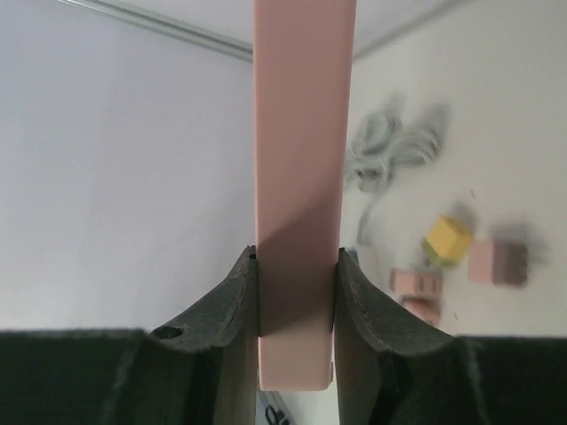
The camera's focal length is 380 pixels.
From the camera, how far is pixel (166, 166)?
About 87.0 cm.
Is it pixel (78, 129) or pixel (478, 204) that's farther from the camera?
Pixel (78, 129).
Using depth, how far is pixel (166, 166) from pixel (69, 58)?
About 28.1 cm.
